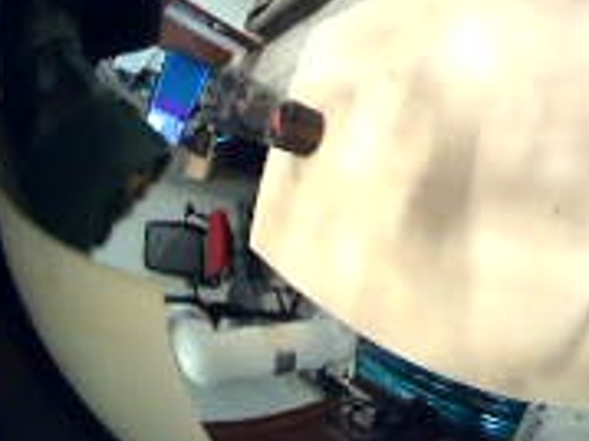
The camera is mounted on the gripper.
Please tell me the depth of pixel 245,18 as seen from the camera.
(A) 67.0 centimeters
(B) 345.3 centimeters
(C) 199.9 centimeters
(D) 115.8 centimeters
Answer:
(B)
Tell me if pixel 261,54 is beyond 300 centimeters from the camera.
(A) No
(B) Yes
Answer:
(B)
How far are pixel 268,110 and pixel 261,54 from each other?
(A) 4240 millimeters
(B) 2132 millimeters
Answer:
(A)
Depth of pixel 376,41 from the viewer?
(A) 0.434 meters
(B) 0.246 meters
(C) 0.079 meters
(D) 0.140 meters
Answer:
(A)
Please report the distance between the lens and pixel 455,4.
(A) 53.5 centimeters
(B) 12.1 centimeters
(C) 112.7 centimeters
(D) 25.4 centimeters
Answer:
(D)
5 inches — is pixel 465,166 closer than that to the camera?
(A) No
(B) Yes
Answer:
(A)
